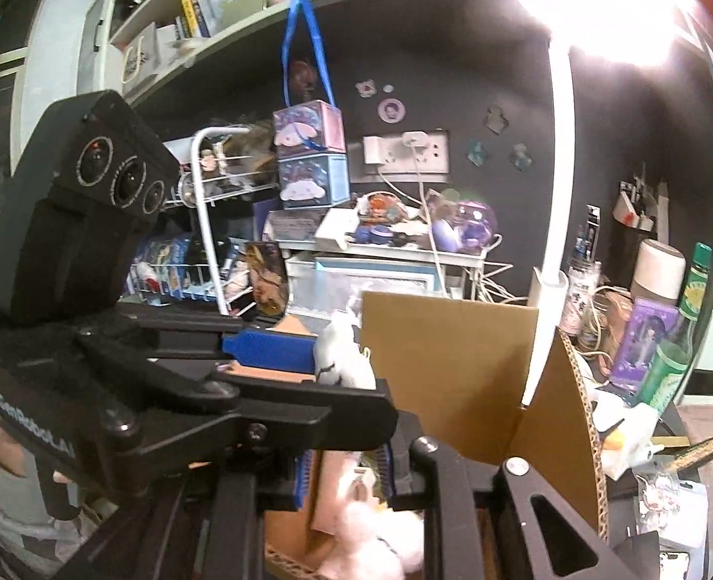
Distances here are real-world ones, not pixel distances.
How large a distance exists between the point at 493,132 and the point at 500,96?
0.241ft

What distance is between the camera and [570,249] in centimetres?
44.4

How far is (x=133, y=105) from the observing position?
0.43m

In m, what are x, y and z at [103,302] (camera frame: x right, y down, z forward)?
(-0.107, 0.003, 0.094)

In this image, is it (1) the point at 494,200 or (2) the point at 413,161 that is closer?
(1) the point at 494,200

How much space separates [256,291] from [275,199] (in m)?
0.19

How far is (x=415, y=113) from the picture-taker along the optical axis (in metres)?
0.48

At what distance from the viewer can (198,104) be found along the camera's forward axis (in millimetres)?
567

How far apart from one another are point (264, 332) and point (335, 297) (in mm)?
282

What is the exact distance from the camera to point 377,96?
486 mm

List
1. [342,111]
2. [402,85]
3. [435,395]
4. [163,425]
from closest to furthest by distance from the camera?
[163,425] → [435,395] → [402,85] → [342,111]

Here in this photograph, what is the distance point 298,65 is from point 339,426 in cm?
56.7

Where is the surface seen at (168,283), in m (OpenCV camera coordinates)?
(-0.386, -0.018, 0.533)

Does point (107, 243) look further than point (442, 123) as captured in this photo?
No

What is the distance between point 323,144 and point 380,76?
8.17 inches

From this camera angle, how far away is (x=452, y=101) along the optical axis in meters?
0.44

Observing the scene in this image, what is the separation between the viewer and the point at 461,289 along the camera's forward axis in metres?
0.41

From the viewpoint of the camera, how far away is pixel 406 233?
41.9 cm

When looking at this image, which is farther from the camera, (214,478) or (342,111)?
(342,111)

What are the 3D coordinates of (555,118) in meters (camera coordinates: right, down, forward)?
(0.240, -0.210, 0.259)

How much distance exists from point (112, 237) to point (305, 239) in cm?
39.1

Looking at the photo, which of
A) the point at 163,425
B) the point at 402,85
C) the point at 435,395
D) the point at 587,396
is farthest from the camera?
the point at 402,85

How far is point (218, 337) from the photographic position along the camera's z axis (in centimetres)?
13.3
